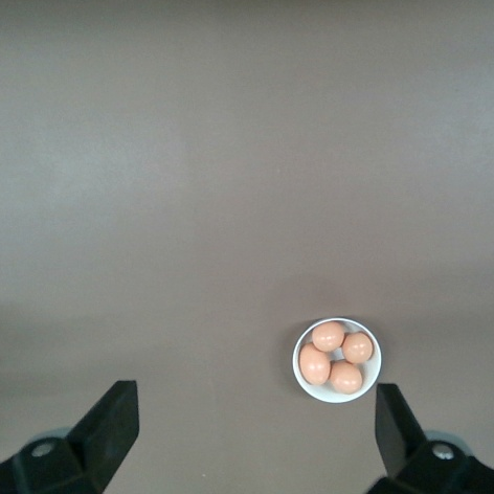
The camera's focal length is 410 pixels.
Test: the egg at <313, 362> width greater than 1 inch?
Answer: Yes
What's the camera's distance to the bowl? Tell me briefly.
Answer: Approximately 21.7 inches.
